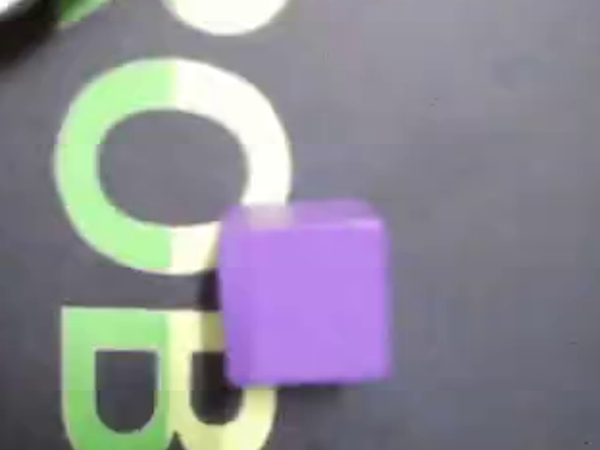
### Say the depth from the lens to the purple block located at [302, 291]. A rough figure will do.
9 cm

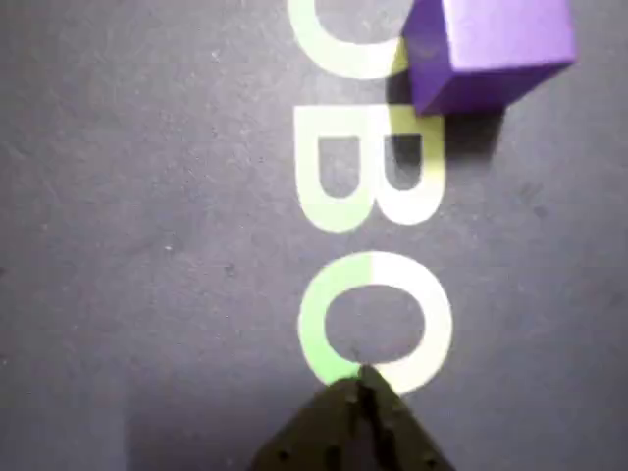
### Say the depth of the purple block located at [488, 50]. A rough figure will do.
6 cm

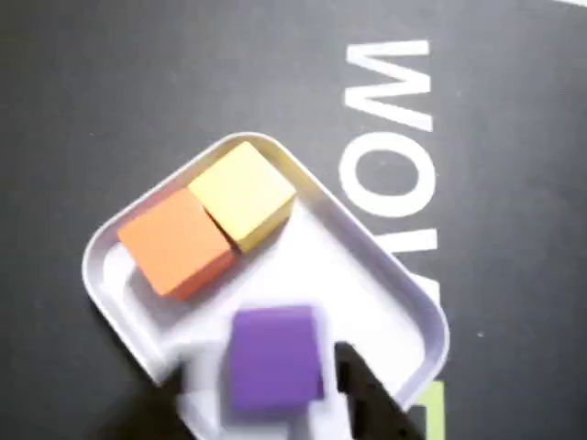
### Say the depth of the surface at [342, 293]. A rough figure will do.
11 cm

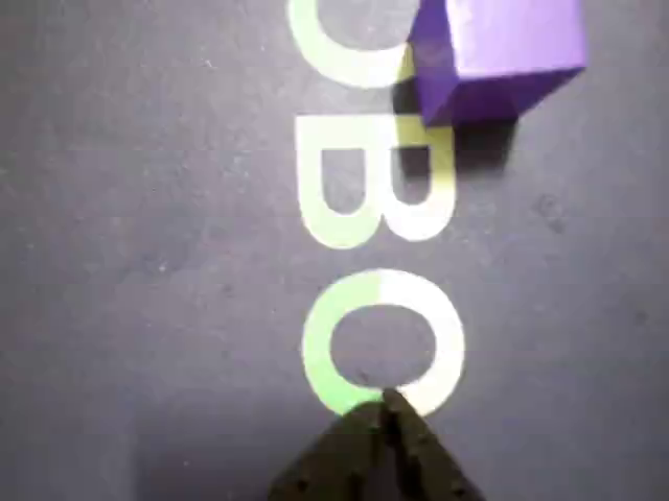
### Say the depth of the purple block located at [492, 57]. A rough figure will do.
6 cm

